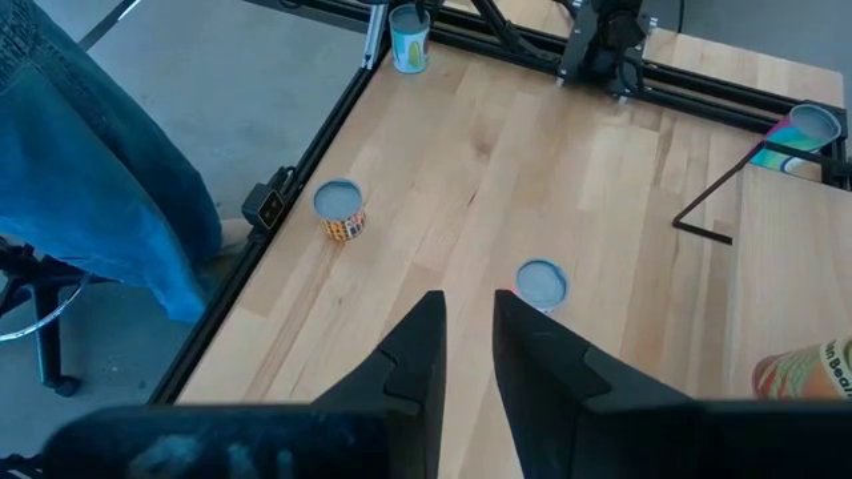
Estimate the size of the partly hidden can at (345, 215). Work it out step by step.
True span ~ 8.2 cm
Endpoints: (328, 181), (355, 236)
Span in pixels = sqrt((355 - 328)**2 + (236 - 181)**2) = 61 px
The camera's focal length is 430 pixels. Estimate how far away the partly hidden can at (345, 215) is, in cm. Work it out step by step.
Distance from the camera = focal length * true span / span in pixels = 430 * 8.2 / 61 = 57.8 cm
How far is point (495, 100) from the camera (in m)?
0.711
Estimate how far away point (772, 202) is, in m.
0.446
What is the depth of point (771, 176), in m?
0.460
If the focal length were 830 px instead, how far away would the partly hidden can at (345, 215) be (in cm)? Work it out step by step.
Distance from the camera = focal length * true span / span in pixels = 830 * 8.2 / 61 = 111.6 cm
